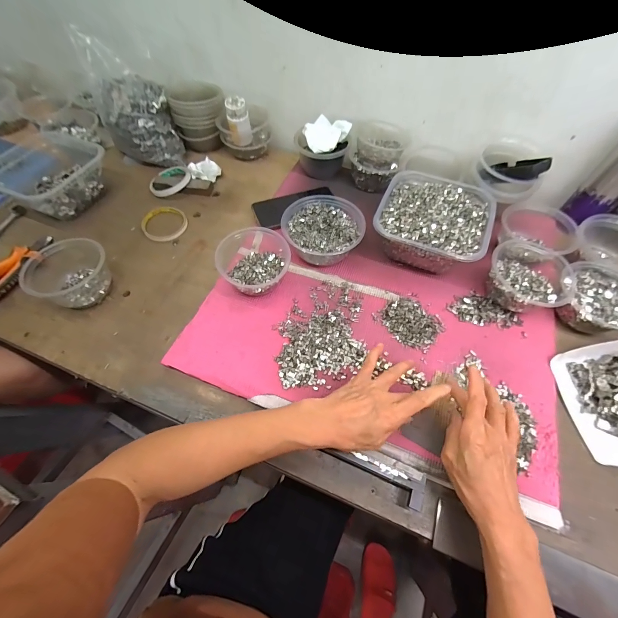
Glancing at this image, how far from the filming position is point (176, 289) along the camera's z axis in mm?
517

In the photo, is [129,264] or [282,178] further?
[282,178]

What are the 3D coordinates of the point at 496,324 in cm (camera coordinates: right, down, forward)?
(28.6, 2.4, 46.8)

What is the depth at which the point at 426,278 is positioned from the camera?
0.52 meters

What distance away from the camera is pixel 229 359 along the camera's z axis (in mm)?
441

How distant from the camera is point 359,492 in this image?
0.37 metres

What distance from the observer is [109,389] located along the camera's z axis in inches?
16.99

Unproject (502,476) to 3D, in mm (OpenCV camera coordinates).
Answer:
(196, 170, 310)

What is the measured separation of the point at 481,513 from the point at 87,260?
26.10 inches

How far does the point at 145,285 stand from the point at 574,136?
768mm

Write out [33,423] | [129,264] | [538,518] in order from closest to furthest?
1. [538,518]
2. [129,264]
3. [33,423]

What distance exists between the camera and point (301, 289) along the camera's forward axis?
19.84 inches

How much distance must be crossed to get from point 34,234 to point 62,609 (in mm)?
667

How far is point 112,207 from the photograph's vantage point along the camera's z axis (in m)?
0.61

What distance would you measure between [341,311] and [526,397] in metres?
0.28

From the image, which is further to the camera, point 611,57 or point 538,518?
point 611,57

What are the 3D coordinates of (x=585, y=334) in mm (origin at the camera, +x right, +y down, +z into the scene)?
(426, 39, 473)

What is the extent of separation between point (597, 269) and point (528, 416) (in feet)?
0.89

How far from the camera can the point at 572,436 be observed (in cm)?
39.3

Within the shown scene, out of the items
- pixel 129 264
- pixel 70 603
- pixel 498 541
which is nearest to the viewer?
pixel 70 603

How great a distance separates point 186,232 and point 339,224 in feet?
0.95

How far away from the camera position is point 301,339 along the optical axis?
1.472ft

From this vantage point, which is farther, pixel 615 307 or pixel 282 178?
pixel 282 178
